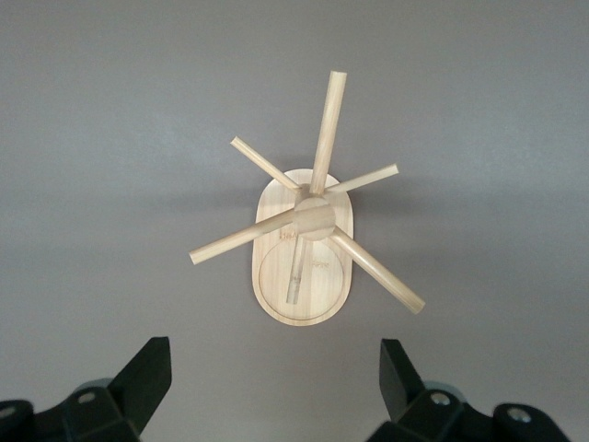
* **point (517, 273) camera range:** 502 mm
* **point (158, 138) camera range:** 480 mm
* **point (45, 99) → point (375, 85) length:** 439 mm
* **point (16, 122) depth from viewpoint:** 476 mm
* **point (28, 360) distance from lens:** 526 mm
* **range to point (45, 99):** 472 mm
* **point (517, 273) distance from point (28, 360):** 726 mm
